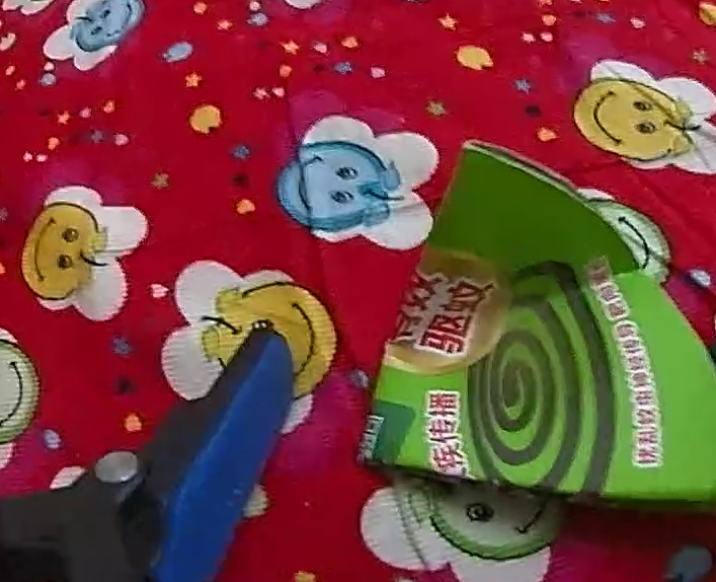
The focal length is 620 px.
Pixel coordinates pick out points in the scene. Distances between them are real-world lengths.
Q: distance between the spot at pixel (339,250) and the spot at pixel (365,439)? 4 cm
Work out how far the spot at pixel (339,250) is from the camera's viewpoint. 13 cm
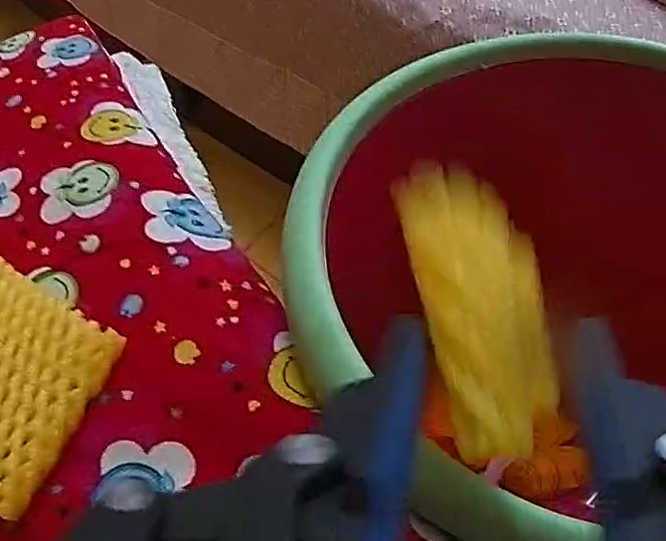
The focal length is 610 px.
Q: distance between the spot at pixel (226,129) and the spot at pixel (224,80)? 13 cm
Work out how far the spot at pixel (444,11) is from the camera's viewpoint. 55 cm
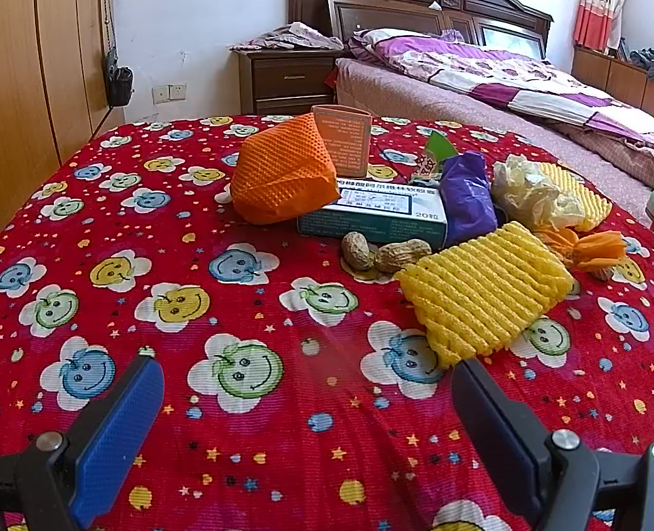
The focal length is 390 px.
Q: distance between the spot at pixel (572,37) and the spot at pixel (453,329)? 369 cm
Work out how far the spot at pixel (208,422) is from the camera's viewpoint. 13 cm
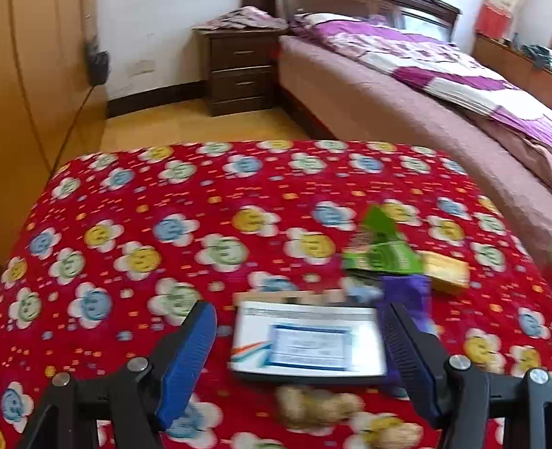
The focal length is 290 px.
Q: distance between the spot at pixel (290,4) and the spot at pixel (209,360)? 194 cm
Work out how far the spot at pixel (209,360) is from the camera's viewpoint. 17 cm
